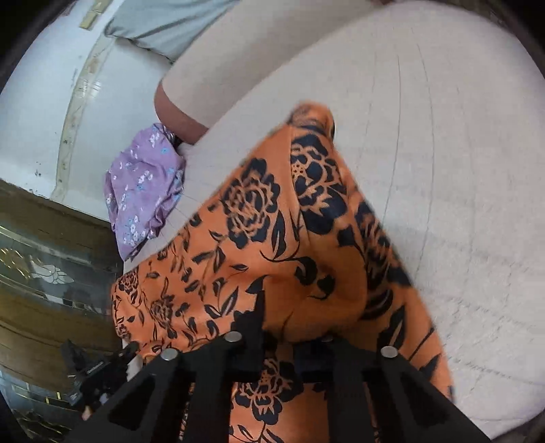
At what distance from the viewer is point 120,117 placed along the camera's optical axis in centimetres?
60.3

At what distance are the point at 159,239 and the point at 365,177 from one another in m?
0.439

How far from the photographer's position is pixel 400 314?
0.332 ft

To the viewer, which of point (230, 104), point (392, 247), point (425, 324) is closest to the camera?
point (425, 324)

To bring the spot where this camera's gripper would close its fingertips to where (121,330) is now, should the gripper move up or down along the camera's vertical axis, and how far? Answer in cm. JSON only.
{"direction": "down", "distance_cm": 13.9}

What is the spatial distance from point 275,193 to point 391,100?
15.6cm

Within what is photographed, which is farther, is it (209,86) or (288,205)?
(209,86)

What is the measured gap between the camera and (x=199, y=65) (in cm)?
33.5

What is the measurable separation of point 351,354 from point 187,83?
1.827 ft

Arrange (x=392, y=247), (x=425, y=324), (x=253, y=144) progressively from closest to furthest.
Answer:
(x=425, y=324), (x=392, y=247), (x=253, y=144)

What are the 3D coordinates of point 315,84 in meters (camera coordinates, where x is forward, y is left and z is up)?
(0.234, -0.060, 0.215)

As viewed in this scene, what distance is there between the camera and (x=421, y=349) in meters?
0.083

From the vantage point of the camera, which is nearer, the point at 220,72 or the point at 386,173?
the point at 386,173

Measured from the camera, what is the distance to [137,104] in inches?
23.00

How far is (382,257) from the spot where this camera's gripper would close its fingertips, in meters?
0.073

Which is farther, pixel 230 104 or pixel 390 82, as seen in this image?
pixel 230 104

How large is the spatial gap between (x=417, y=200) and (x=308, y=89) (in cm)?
22.5

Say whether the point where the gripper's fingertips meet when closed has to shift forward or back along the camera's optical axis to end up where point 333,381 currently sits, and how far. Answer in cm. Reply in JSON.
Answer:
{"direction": "back", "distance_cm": 7.3}

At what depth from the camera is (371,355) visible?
0.068 meters

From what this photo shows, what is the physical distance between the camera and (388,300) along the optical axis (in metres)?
0.109

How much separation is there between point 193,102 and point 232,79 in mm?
111

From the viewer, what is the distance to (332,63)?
8.84 inches

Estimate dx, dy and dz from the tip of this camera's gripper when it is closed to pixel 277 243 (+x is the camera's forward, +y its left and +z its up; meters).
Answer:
(0.023, -0.002, 0.032)

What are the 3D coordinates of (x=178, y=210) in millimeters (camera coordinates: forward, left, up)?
(401, 194, 55)

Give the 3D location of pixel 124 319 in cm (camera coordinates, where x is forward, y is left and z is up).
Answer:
(29.5, 27.5, -15.3)

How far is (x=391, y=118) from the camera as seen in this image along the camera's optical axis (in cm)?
14.9

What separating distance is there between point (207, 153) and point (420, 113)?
15.47 inches
